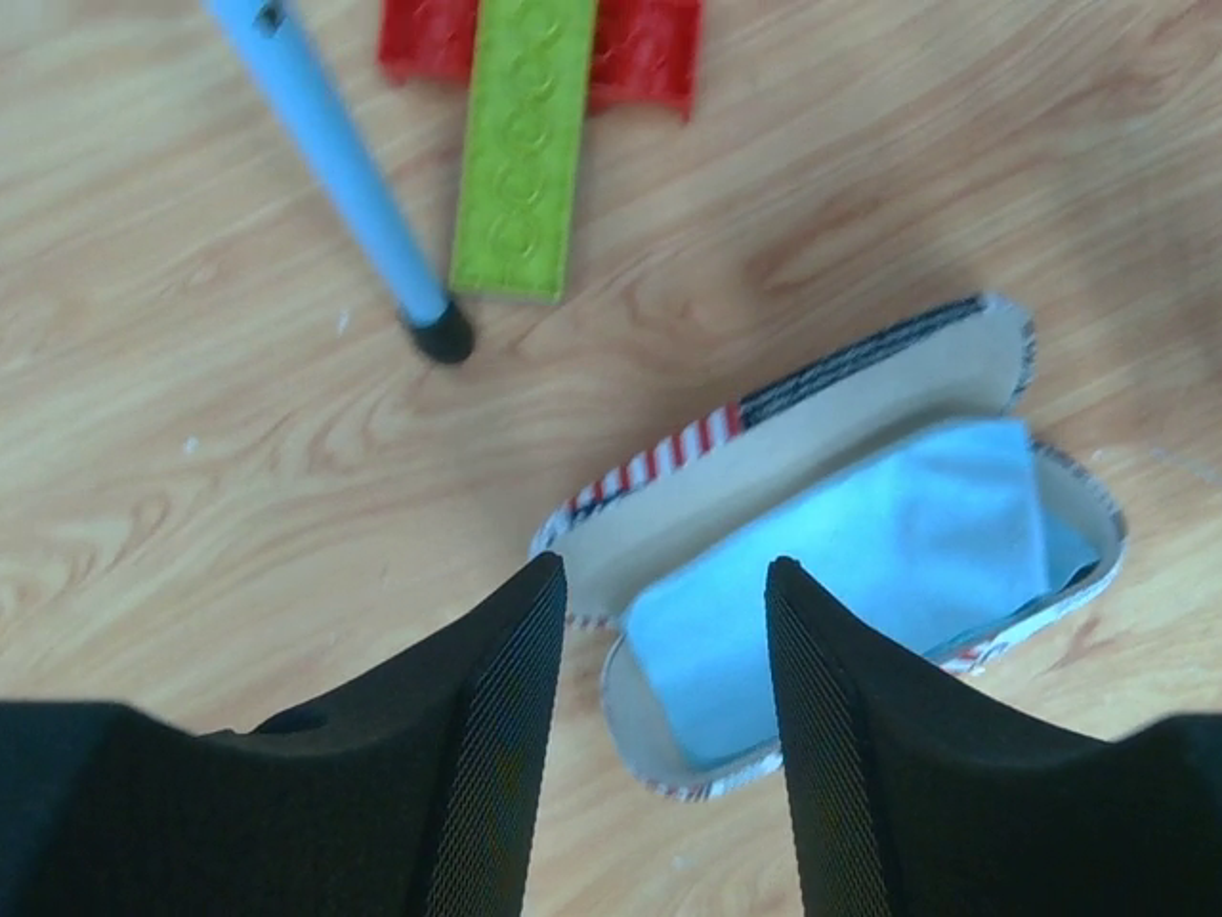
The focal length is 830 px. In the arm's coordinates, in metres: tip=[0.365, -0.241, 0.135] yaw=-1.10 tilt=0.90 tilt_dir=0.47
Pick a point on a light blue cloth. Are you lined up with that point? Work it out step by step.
Light blue cloth: at (921, 533)
Where the gripper would land if it went straight down: (660, 538)
Offset right in the picture: about 0.079 m
Offset up in the picture: about 0.003 m
Picture right, in the arm's axes = (cos(yaw), sin(yaw)) = (cos(-1.10), sin(-1.10)) = (0.454, -0.891)
Picture up, in the arm's axes = (-sin(yaw), cos(yaw)) = (0.891, 0.454)
Move = offset right * picture right + offset up * picture up = 0.079 * (0.454, -0.891) + 0.003 * (0.891, 0.454) = (0.039, -0.069) m
New position = tip + move = (0.365, -0.241) + (0.039, -0.069) = (0.404, -0.310) m
Distance to move = sqrt(0.039^2 + (-0.069)^2) = 0.079 m
Lined up (within 0.02 m)? 0.079 >= 0.02, so no
